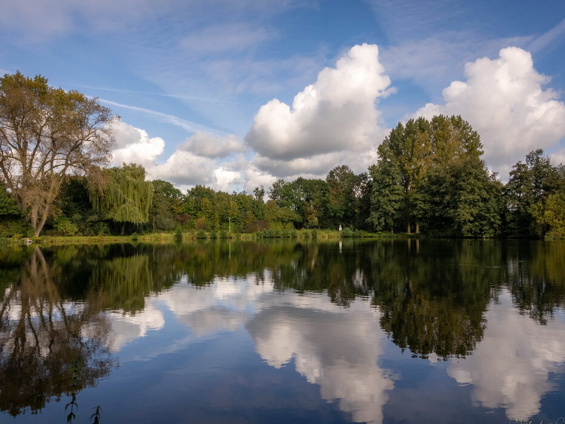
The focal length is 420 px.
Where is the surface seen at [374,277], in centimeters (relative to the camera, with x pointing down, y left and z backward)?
(237, -330, -1520)

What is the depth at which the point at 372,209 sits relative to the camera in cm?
6137

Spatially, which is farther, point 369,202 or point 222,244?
point 369,202

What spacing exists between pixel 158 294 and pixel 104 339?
4.76m

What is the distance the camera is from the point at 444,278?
1475 cm

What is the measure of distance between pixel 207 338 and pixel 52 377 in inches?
106

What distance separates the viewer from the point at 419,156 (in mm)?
60261

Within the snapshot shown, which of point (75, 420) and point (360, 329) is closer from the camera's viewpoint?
point (75, 420)

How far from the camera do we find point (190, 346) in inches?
268

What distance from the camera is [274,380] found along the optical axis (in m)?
5.37

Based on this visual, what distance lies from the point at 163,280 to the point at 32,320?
6.59m

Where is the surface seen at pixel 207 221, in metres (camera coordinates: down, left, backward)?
(1.68, 12.49, -68.22)

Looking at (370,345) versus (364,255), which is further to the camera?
(364,255)

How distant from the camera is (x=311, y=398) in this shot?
4845mm

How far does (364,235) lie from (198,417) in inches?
2350

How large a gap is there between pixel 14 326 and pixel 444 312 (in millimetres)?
8670

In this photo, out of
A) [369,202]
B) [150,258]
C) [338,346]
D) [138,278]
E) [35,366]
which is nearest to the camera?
[35,366]

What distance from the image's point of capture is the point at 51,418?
418 cm

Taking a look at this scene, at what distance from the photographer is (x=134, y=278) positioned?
1496 centimetres

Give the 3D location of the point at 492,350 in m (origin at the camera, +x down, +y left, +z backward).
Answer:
(2.15, -3.24, -6.64)

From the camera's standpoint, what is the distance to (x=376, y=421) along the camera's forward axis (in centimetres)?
432

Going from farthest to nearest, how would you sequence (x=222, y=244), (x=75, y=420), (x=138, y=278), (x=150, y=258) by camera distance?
1. (x=222, y=244)
2. (x=150, y=258)
3. (x=138, y=278)
4. (x=75, y=420)

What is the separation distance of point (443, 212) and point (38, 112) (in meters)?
47.7
